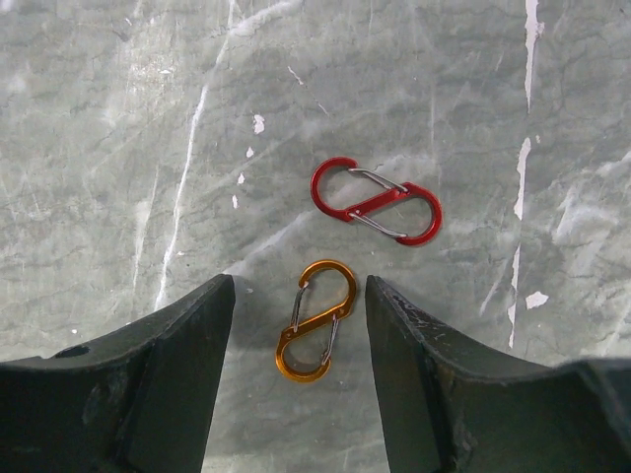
Need depth of the point at (558, 270) from the camera. Answer: 15.2 centimeters
In the actual world, the red S-shaped clip near (376, 201) is how far from the point at (127, 374)? Answer: 10.2 centimeters
Tell me the distance from the viewpoint to the point at (127, 374). Answer: 6.8 centimeters
Estimate how far from the lens the red S-shaped clip near (376, 201) is. Answer: 14.4 centimeters
Let me know the depth of the point at (343, 397). Answer: 16.0 centimeters
Camera distance of the point at (398, 32)? Answer: 14.0 centimeters
